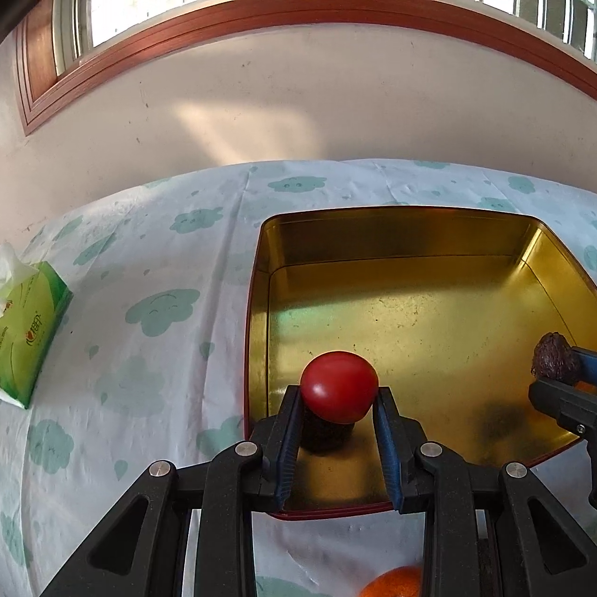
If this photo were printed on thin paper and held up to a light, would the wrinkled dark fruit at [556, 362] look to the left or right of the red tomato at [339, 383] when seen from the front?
right

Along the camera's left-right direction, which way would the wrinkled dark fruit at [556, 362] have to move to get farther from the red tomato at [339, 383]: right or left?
right

